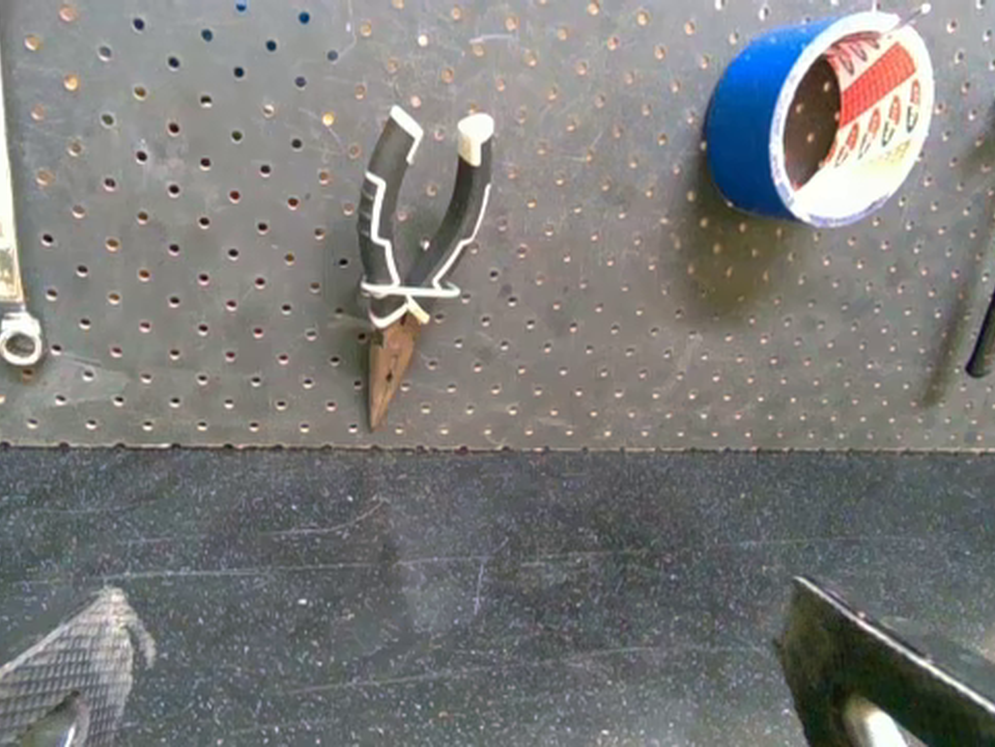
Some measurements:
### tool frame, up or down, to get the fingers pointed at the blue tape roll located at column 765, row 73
Go up.

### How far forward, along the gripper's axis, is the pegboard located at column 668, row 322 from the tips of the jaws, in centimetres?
29.7 cm ahead.

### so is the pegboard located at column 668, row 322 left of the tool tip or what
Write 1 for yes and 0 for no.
0

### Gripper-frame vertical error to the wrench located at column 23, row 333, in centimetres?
In the tool frame, the vertical correction needed to align with the wrench located at column 23, row 333 is 4.3 cm down.

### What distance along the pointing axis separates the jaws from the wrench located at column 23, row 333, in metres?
The wrench located at column 23, row 333: 0.195 m.

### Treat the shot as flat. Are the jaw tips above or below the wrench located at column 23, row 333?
The jaw tips appear below the wrench located at column 23, row 333 in the shot.

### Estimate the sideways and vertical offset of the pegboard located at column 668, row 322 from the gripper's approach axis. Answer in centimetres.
The gripper should go 11.3 cm to the right and 7.2 cm down.

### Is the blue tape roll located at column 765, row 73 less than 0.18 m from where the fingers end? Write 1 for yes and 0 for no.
0

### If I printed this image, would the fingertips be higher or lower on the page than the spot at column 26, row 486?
In the image, the fingertips appear lower than the spot at column 26, row 486.

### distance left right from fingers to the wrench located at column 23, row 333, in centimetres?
20.1 cm to the left or so.

